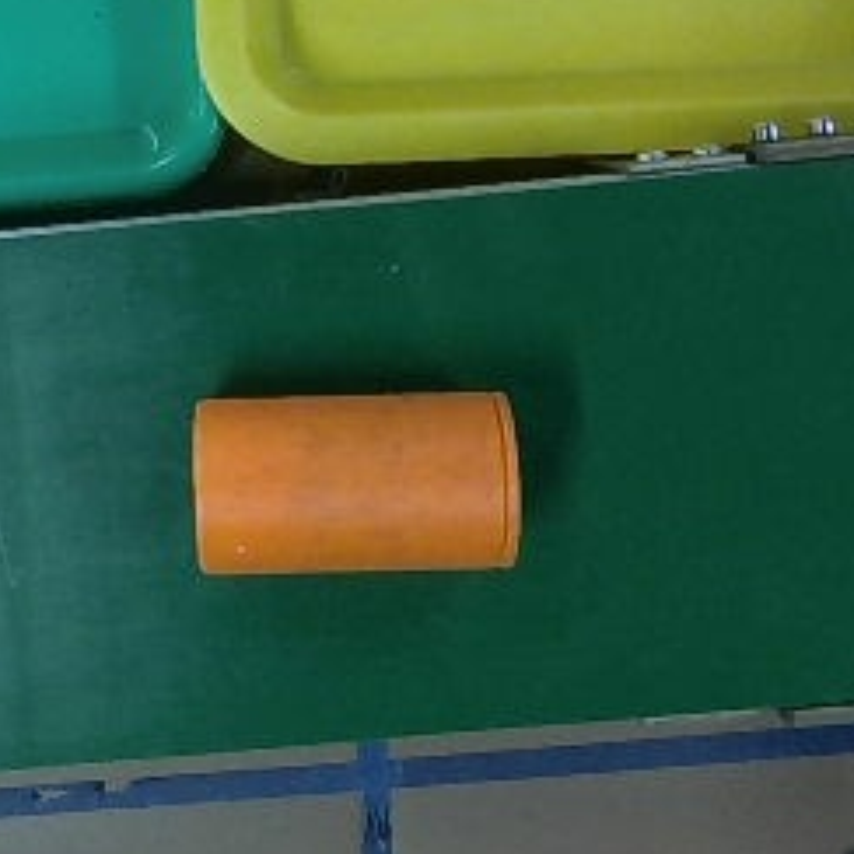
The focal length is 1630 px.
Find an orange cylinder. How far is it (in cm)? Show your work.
Pixel: (365, 484)
Endpoints: (194, 486), (519, 480)
Apparent span = √((519 − 194)² + (486 − 480)²) = 325 px
Real span ≈ 8.2 cm
Depth = focal length × real span / apparent span = 1630 × 8.2 / 325 = 41.1 cm
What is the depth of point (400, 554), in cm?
41.8
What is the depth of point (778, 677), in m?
0.45
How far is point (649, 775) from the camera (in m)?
0.52
